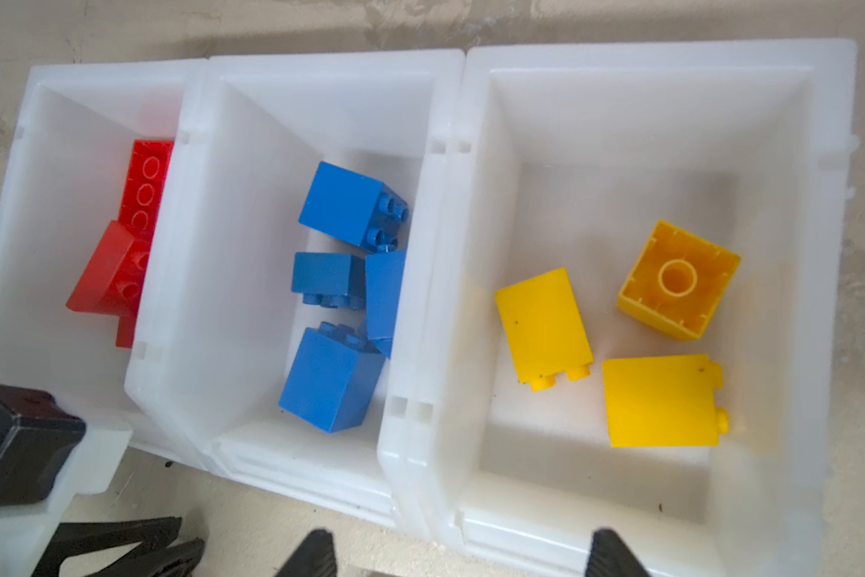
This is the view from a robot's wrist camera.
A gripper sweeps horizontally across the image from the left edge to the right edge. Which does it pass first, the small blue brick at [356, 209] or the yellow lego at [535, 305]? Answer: the small blue brick
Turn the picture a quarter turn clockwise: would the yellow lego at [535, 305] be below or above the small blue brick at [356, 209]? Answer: below
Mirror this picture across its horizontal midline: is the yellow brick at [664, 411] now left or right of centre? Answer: right
